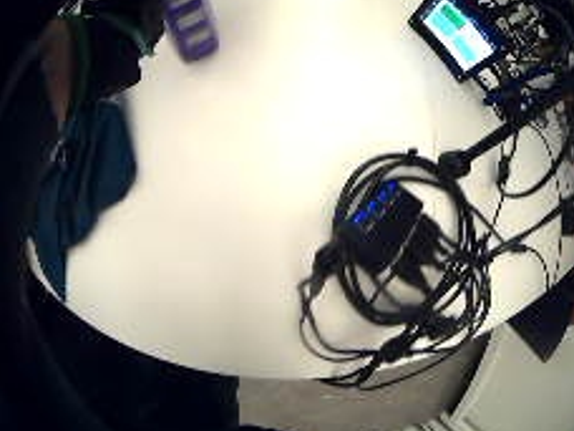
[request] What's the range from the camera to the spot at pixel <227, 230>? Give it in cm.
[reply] approximately 16.5 cm
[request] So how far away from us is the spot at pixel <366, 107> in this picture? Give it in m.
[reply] approximately 0.169 m
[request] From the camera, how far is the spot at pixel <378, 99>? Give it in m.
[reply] approximately 0.169 m
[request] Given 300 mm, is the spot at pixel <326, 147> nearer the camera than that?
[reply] yes
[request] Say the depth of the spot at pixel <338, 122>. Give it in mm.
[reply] approximately 168 mm
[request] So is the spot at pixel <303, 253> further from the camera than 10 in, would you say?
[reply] no
